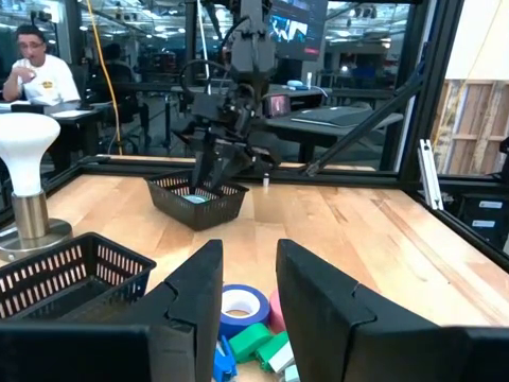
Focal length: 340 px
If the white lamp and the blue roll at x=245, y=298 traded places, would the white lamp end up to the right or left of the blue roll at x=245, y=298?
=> Right.
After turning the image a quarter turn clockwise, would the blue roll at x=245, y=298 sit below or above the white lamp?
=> Below.
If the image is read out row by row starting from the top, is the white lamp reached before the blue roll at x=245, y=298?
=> Yes.
